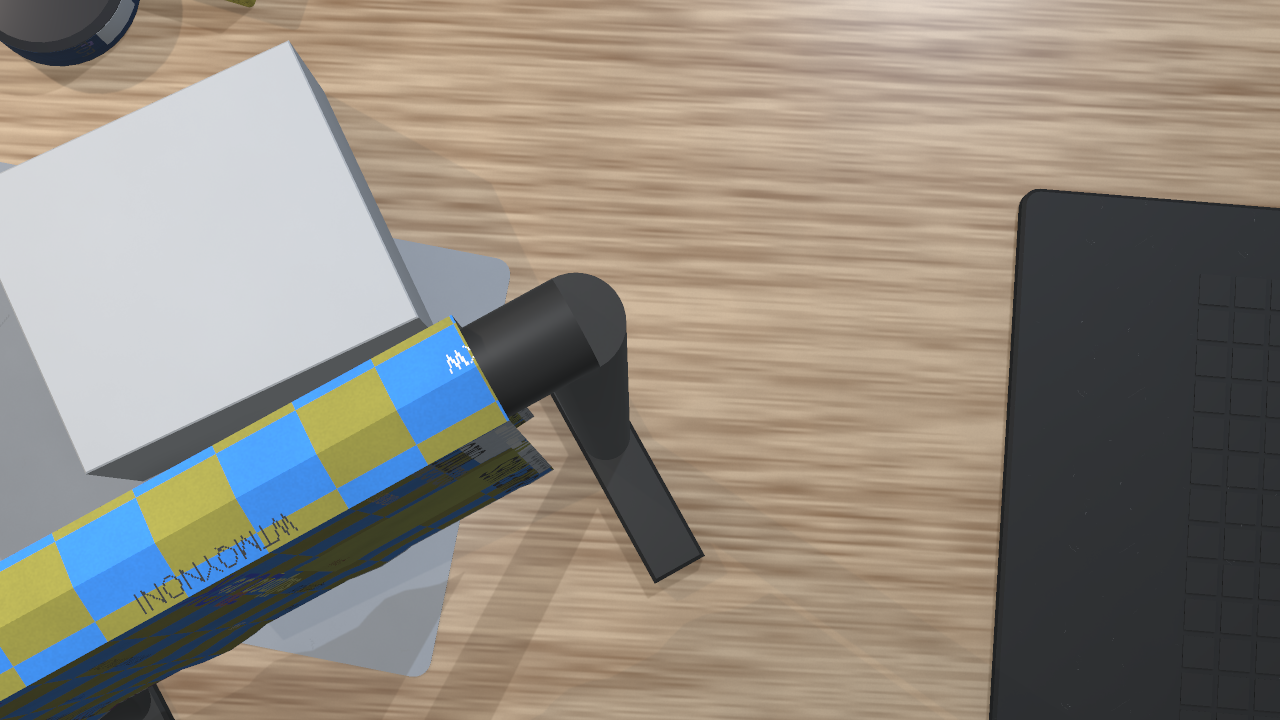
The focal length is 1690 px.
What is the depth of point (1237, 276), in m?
0.90
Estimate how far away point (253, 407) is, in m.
0.83
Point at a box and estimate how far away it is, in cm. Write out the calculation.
Pixel: (200, 266)
Edges: (29, 346), (369, 189)
Size in the image = sqrt((369 - 29)**2 + (346 - 189)**2) = 374 px
Real size ~ 17.8 cm
Depth = focal length * real size / size in the image = 1690 * 17.8 / 374 = 80.4 cm
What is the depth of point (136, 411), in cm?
80.1
